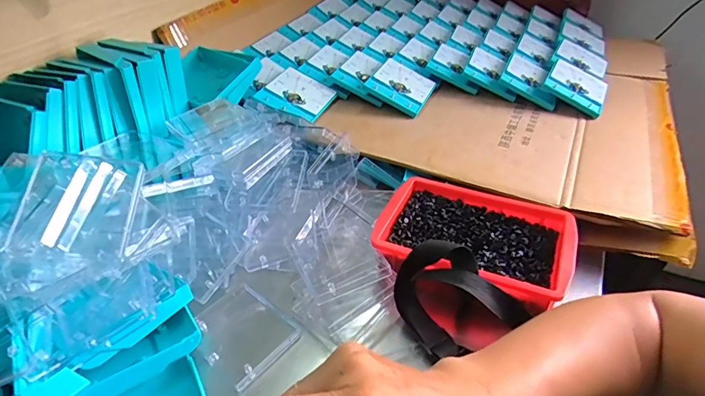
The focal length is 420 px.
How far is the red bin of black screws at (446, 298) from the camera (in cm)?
49.2
